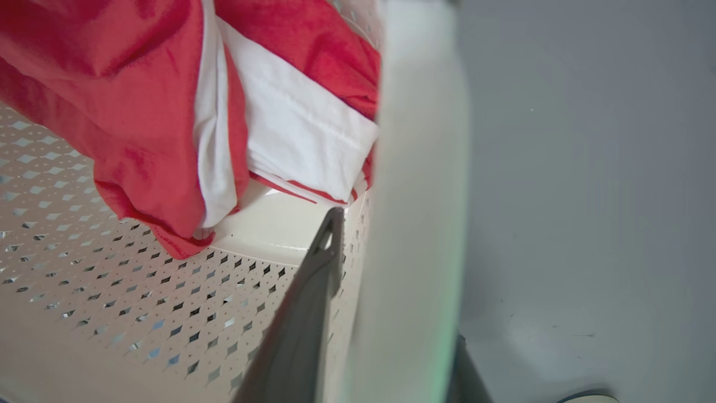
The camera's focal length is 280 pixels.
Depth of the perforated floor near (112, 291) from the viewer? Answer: Approx. 177mm
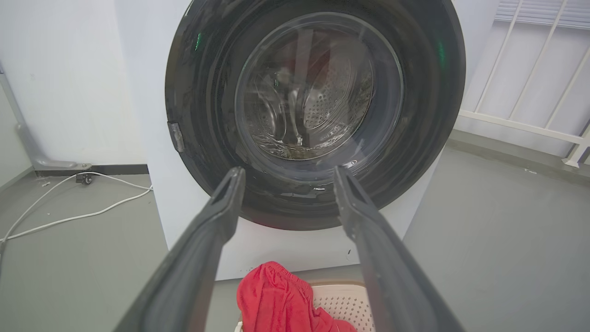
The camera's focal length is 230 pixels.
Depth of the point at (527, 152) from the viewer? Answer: Approx. 1387mm
